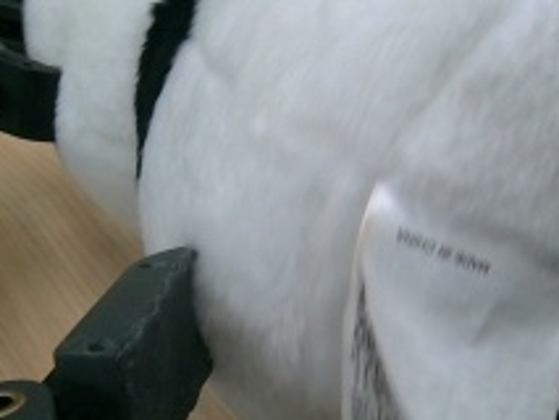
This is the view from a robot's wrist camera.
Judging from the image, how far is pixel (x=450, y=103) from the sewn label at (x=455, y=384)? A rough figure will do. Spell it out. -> four centimetres
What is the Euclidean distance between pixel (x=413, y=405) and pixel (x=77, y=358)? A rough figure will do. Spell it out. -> five centimetres
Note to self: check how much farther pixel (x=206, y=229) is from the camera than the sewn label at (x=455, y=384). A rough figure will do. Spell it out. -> three centimetres
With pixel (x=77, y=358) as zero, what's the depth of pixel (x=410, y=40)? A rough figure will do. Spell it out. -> three centimetres
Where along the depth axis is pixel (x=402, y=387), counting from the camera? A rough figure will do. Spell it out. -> nine centimetres
